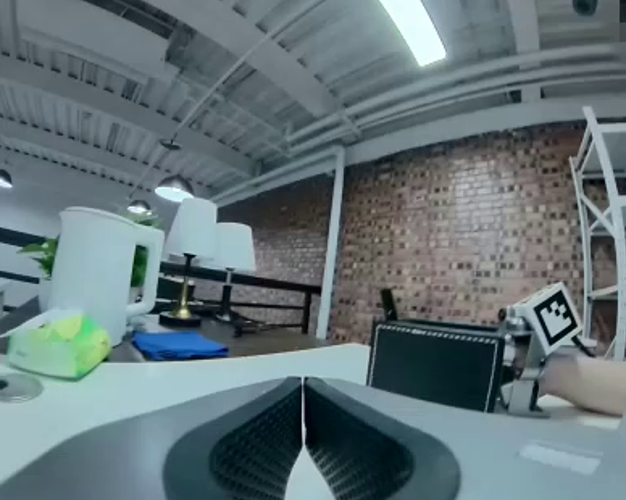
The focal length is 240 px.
The range from the camera to the holder near 433,365 is 14 centimetres.
The camera's distance to pixel 344,178 comes out to 285 centimetres.
Of pixel 163,368 and pixel 431,189, the more remote from the camera is pixel 431,189.
Seen from the camera, pixel 104,126 lies at a depth of 302 centimetres.
The depth of pixel 442,171 is 208 centimetres.
